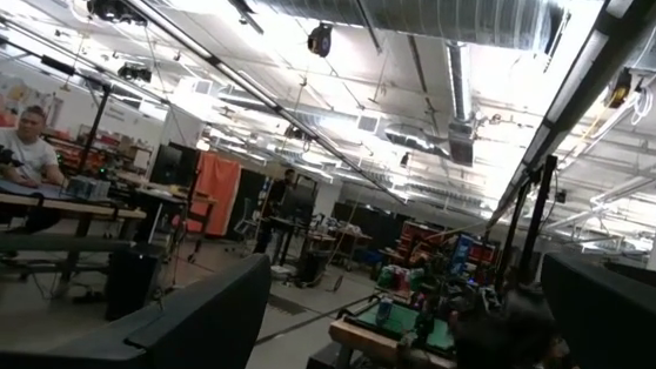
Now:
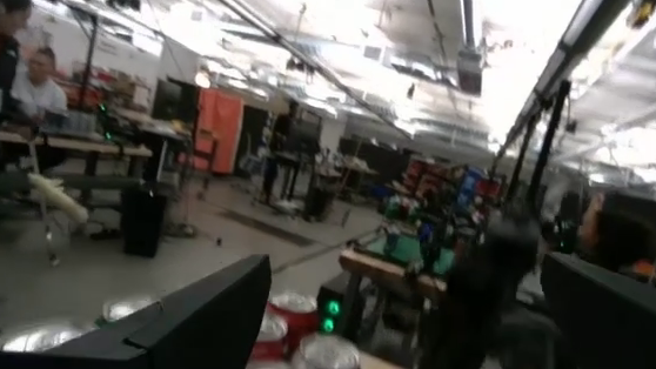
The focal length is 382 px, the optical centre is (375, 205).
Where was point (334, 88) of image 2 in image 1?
[330, 155]
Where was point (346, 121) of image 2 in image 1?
[341, 186]
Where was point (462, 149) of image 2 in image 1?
[455, 216]
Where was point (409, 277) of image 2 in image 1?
[402, 351]
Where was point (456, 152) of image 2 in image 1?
[449, 218]
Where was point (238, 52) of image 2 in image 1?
[239, 120]
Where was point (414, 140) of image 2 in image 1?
[407, 205]
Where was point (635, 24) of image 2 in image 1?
[612, 104]
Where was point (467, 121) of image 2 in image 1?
[459, 189]
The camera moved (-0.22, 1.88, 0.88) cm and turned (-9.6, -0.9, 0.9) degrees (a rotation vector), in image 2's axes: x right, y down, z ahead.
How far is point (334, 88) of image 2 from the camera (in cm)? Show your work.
Same point in image 1: (330, 155)
Lens distortion: small
With the camera's turn undone = (330, 155) rotated by (9.6, 0.9, -0.9) degrees = (333, 89)
Disparity in x = 333 - 334 = -1 px, too small to triangulate
Depth ≈ 552.6 cm
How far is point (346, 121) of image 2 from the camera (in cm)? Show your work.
Same point in image 1: (341, 186)
Lens distortion: small
With the camera's turn undone = (341, 186) rotated by (9.6, 0.9, -0.9) degrees = (346, 121)
Disparity in x = 346 - 346 = 0 px, too small to triangulate
Depth ≈ 565.4 cm
